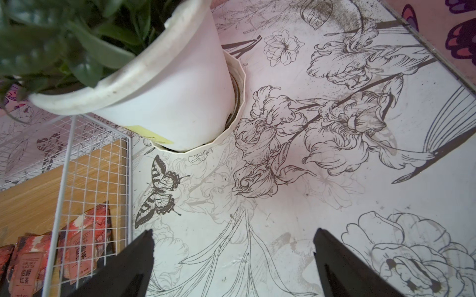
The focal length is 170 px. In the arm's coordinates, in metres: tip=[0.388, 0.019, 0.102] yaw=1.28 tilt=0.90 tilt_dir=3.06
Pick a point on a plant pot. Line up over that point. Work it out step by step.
Plant pot: at (167, 96)
Going straight down, the gripper lands at: (257, 233)
Offset right in the image ≈ -0.048 m
Offset up in the image ≈ 0.092 m
Image right, in the arm's axes = (cos(yaw), sin(yaw)) = (cos(1.28), sin(1.28)) = (0.287, 0.958)
Image up, in the arm's axes = (-sin(yaw), cos(yaw)) = (-0.958, 0.287)
Move = offset right × image right + offset up × image up = -0.048 × (0.287, 0.958) + 0.092 × (-0.958, 0.287) = (-0.102, -0.020) m
Target = tip + move = (0.388, 0.019) + (-0.102, -0.020) = (0.286, -0.001) m
Length of the move = √((-0.102)² + (-0.020)²) = 0.104 m
Lined up before moving (within 0.02 m)? 0.104 ≥ 0.02, so no
